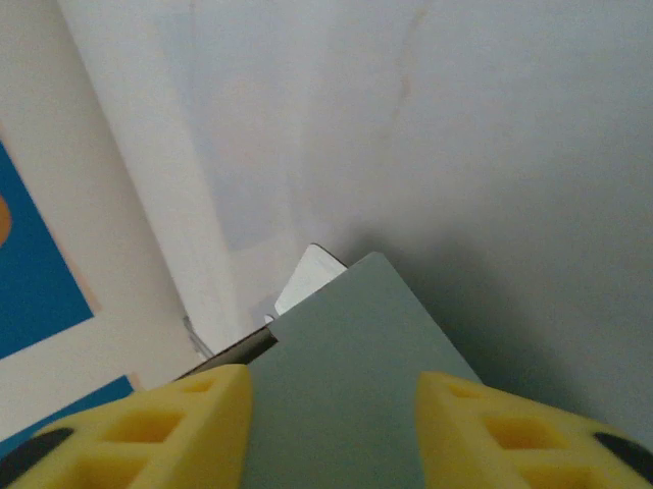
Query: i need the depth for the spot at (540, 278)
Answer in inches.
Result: 4.6 in.
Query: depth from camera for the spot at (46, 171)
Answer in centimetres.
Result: 56.5 cm.
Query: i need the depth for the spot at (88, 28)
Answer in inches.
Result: 17.1 in.
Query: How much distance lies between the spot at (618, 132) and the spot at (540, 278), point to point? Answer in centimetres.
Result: 4.6 cm.
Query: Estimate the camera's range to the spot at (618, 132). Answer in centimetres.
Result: 8.7 cm.
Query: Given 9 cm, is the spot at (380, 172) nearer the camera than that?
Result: No.
